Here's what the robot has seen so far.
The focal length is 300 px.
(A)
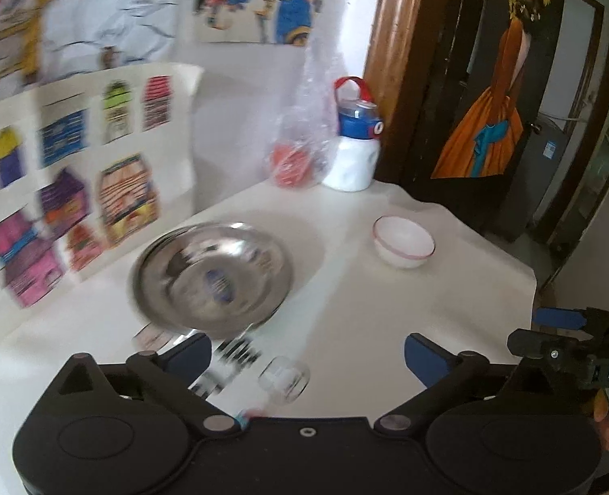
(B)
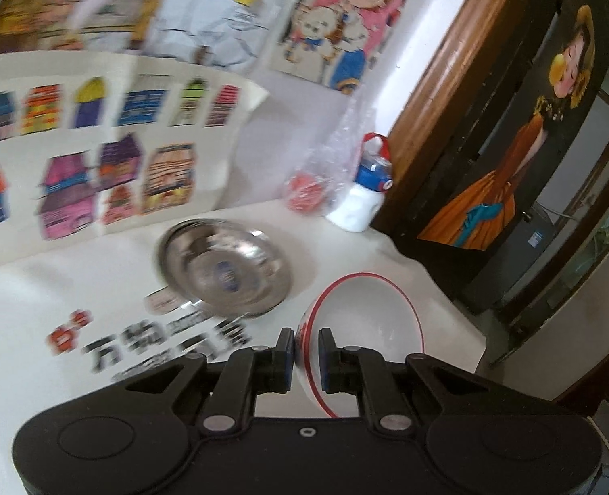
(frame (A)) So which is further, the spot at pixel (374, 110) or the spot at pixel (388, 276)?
The spot at pixel (374, 110).

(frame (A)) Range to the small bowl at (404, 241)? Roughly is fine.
41 cm.

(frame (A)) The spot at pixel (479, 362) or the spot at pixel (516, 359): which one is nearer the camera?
The spot at pixel (479, 362).

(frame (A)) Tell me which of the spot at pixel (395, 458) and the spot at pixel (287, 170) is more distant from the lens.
The spot at pixel (287, 170).

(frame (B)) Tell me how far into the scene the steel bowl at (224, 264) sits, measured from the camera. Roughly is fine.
38 cm.

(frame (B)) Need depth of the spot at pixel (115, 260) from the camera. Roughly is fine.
32 cm.

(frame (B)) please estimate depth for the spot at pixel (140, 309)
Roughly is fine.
29 cm.

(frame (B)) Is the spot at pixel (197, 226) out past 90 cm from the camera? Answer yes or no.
No.

